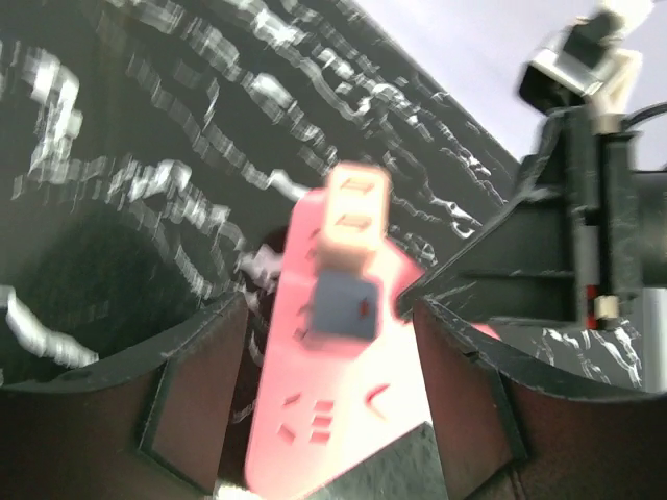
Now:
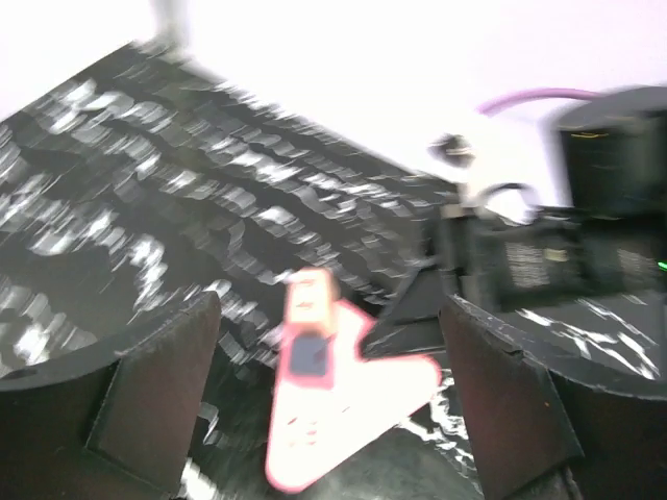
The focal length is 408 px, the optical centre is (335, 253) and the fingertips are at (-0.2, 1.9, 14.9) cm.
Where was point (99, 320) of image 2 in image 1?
out of view
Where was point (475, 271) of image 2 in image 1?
[614, 220]
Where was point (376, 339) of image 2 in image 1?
[427, 293]
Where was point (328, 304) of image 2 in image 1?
[378, 231]
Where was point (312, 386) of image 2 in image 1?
[324, 352]
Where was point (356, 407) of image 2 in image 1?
[392, 392]
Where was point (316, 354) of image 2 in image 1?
[361, 305]
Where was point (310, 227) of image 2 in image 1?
[310, 119]
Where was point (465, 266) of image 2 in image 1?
[603, 210]
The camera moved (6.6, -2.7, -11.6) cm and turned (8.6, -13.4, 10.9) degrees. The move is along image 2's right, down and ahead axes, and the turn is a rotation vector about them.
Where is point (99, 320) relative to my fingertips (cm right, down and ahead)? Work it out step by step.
Match in image 1: out of view, so can't triangulate
Estimated depth ≈ 32.0 cm
Right of the camera ≈ -18.7 cm
Down from the camera ≈ 5.3 cm
Offset = (right, down, depth) - fingertips = (-18.7, 5.3, 32.0) - (-0.2, 1.9, 14.9) = (-18.5, 3.4, 17.1) cm
Between the fingers? no
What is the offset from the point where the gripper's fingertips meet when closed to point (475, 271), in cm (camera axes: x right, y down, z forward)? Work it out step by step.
Match in image 1: (614, 220)
Lens distortion: small
Corrected for the turn = (614, 220) rotated by (-8.6, 13.4, -10.9) degrees = (770, 207)
Disparity in x = 770 - 475 = 295 px
Pixels from centre = 770 - 335 = 435 px
Depth = (focal length × move right - pixels from centre × move ahead) / disparity = (408 × 6.6 - 435 × (-11.6)) / 295 = (2692.8 - (-5046)) / 295 = 7738.8 / 295 = 26.2 cm
Right of the camera = (x - centre x) × depth / focal length = (475 - 335) × 26.2 / 408 = 9.0 cm
Down from the camera = (y - centre y) × depth / focal length = (271 - 253) × 26.2 / 408 = 1.2 cm
Offset = (right, down, depth) - fingertips = (9.0, 1.2, 26.2) - (-0.2, 1.9, 14.9) = (9.2, -0.7, 11.3) cm
Between the fingers? no
